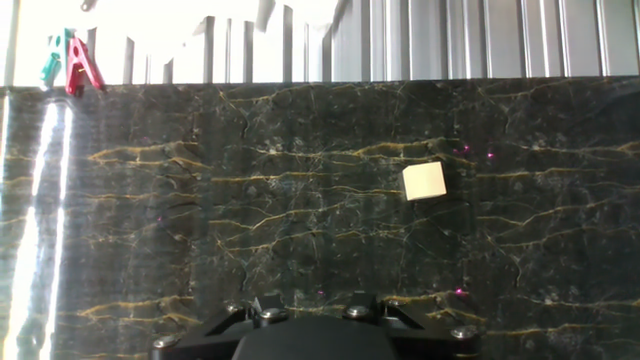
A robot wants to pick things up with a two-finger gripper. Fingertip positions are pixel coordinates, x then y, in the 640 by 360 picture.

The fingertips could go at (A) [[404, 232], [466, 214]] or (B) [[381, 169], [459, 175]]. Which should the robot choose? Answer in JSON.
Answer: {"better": "B", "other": "misses"}

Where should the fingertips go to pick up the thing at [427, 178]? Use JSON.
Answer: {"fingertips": [[394, 186], [448, 178]]}

